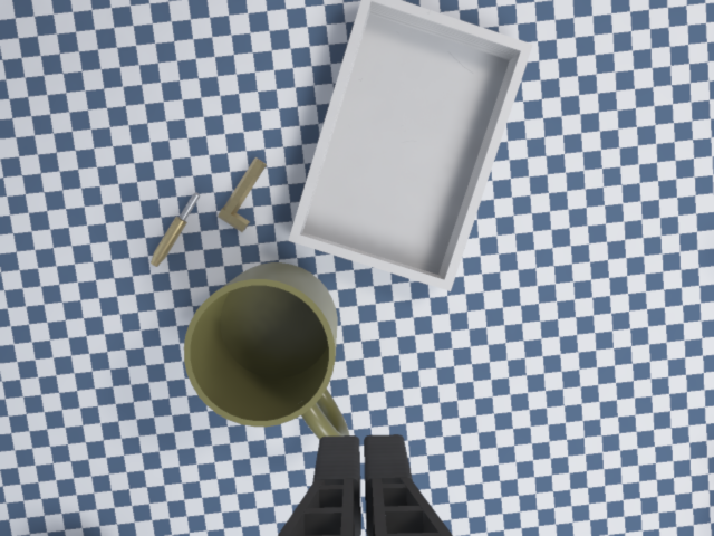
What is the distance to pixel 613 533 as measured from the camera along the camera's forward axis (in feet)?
1.287

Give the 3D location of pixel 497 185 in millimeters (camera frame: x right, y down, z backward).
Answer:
(83, -49, -366)

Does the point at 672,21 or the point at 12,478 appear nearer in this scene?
the point at 672,21

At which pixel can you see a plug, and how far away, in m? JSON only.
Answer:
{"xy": [173, 232], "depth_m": 0.358}

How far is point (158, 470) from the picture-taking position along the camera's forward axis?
15.04 inches

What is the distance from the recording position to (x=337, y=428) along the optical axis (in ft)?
1.117

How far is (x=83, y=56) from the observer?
353 millimetres

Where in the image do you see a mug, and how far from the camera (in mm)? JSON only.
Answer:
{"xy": [267, 350], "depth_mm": 371}

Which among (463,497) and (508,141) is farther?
(463,497)

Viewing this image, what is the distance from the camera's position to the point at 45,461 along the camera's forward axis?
380mm

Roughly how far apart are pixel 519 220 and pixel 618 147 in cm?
7.2

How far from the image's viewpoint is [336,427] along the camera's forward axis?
1.122 feet

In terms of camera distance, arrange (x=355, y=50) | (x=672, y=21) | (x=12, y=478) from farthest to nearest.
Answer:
1. (x=12, y=478)
2. (x=672, y=21)
3. (x=355, y=50)

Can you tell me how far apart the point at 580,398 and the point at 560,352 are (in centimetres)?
3.2

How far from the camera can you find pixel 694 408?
38.4 cm

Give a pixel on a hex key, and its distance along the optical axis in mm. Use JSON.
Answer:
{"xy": [240, 197], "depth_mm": 357}

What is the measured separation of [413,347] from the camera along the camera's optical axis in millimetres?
376

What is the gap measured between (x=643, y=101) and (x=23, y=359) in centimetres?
40.0

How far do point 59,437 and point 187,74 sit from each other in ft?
0.764

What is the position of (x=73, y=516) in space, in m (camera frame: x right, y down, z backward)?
(-0.177, 0.155, -0.384)

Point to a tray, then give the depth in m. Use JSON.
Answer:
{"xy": [409, 141], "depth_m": 0.359}
